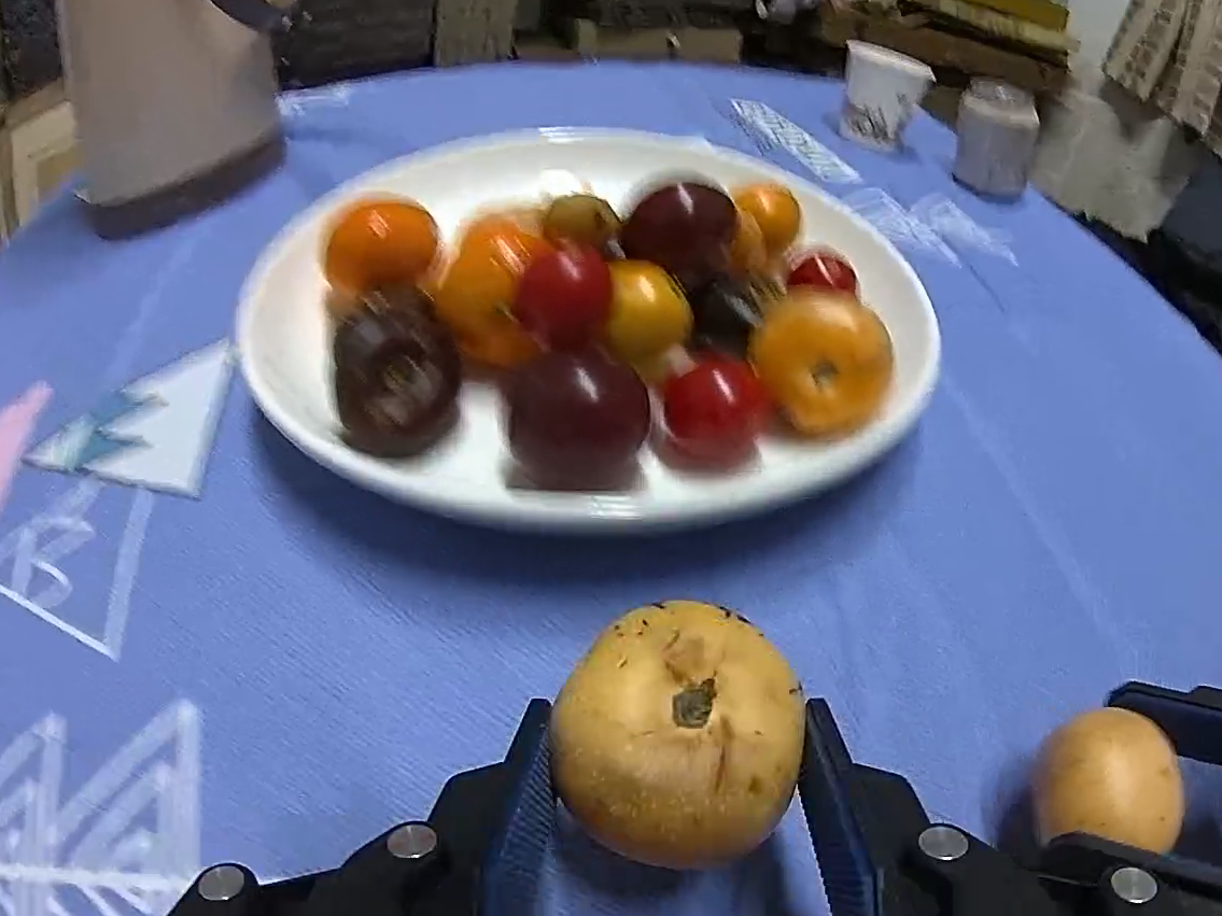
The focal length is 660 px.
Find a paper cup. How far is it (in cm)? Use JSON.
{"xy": [883, 85], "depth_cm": 41.6}
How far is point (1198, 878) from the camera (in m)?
0.086
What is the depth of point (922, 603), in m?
0.188
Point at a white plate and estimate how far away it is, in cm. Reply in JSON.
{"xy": [291, 319], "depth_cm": 20.1}
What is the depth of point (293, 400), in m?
0.171
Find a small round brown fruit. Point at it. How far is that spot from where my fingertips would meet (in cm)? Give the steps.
Where the fingertips would meet: at (679, 721), depth ≈ 13.1 cm
Small round brown fruit: at (679, 712), depth ≈ 9.9 cm
Forward = object depth − fingertip depth = 9.9 − 13.1 = -3.2 cm
Right of the fingertips ≈ 0.0 cm
Down from the fingertips ≈ -1.0 cm
Straight-line distance = √(forward² + right² + down²) = √((-3.2)² + 0.0² + (-1.0)²) = 3.4 cm
